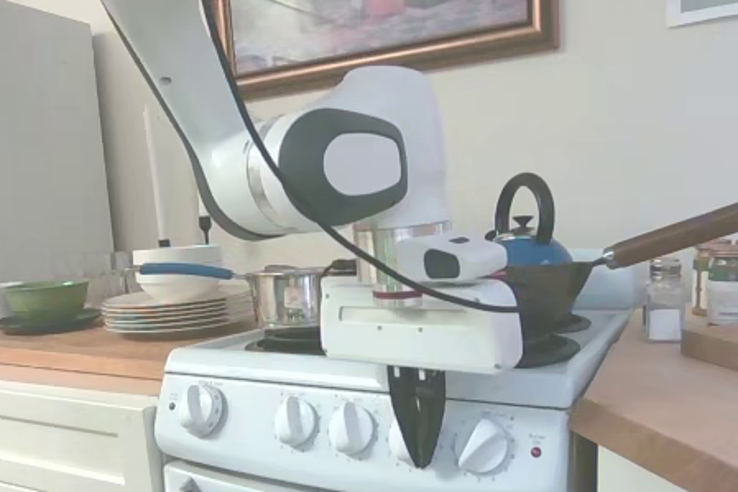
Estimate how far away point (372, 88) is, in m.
0.509
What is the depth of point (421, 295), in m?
0.550
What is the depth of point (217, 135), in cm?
53.9
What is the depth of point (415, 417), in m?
0.589
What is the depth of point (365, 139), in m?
0.474
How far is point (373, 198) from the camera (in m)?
0.481
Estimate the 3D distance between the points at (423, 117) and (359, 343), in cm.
21.0
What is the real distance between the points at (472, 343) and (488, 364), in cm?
2.2
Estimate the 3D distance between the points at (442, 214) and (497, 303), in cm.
9.0
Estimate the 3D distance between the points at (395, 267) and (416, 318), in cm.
5.4
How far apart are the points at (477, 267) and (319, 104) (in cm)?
17.1
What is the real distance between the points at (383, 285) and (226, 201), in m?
0.149
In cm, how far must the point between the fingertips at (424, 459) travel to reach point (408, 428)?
3.6
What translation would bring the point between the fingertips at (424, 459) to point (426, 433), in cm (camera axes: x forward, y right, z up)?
-2.2, 0.0, 2.9
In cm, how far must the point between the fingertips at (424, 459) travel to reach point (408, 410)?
5.2
